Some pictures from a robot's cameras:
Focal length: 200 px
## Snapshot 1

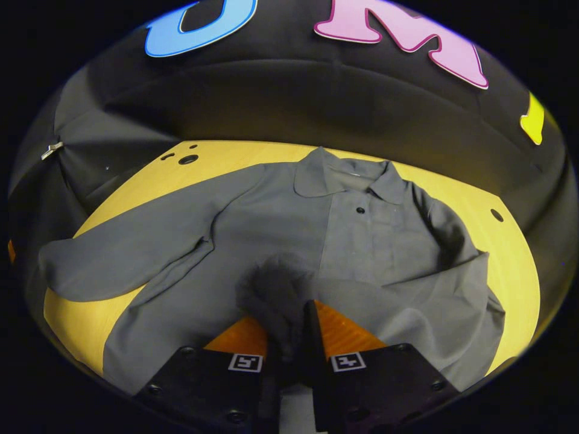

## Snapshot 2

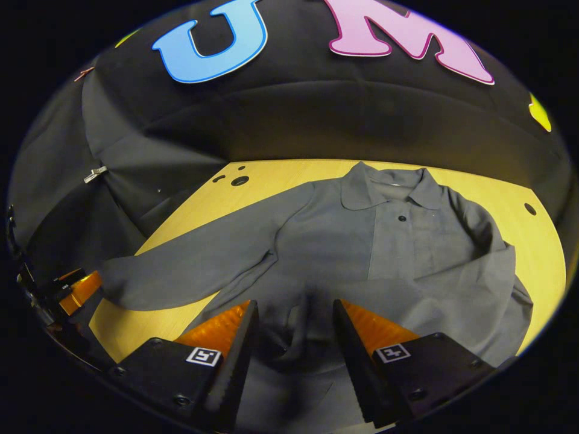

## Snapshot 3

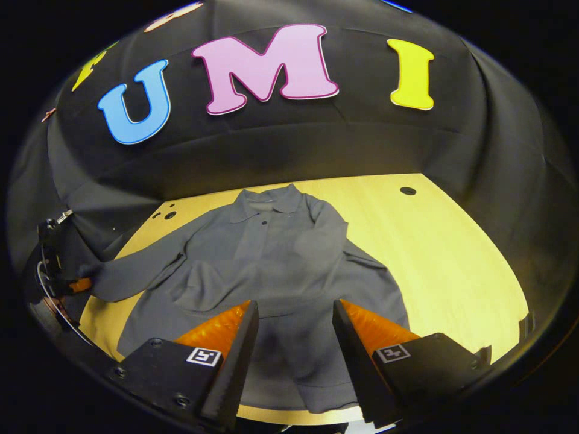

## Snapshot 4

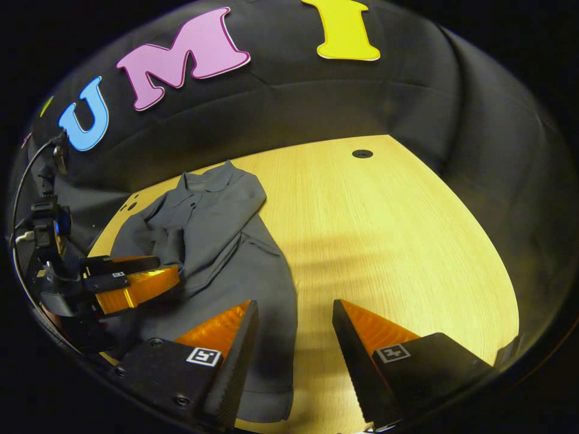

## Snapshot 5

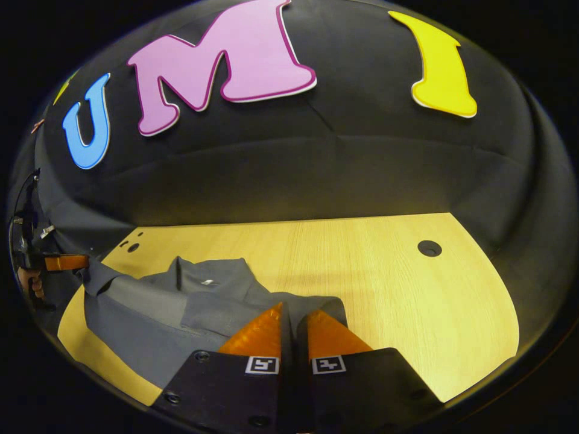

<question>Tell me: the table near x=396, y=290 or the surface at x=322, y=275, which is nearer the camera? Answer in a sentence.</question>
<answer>When the table near x=396, y=290 and the surface at x=322, y=275 are compared by distance to the camera, the closer is the table near x=396, y=290.</answer>
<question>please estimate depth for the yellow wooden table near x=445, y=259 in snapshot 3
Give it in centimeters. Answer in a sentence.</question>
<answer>Along the camera's viewing axis, the yellow wooden table near x=445, y=259 in snapshot 3 is 28.5 cm out.</answer>
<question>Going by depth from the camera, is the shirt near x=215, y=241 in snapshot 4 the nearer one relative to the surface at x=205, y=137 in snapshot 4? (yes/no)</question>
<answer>yes</answer>
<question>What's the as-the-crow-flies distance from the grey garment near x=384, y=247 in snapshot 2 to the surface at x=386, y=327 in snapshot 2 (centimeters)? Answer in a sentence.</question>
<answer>The direct distance between the grey garment near x=384, y=247 in snapshot 2 and the surface at x=386, y=327 in snapshot 2 works out to 19.8 cm.</answer>
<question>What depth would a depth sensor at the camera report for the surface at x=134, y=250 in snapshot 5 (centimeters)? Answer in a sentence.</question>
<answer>Relative to the camera, the surface at x=134, y=250 in snapshot 5 sits at a depth of 47.8 cm.</answer>
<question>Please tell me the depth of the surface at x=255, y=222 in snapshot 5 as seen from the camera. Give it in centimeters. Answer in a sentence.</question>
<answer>The photo places the surface at x=255, y=222 in snapshot 5 at a depth of 48.7 cm.</answer>
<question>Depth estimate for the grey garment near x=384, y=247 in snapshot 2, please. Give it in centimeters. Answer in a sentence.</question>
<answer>The z-distance from the camera to the grey garment near x=384, y=247 in snapshot 2 is 26.3 cm.</answer>
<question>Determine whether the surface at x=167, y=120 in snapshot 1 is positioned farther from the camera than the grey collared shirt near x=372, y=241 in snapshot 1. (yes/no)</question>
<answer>yes</answer>
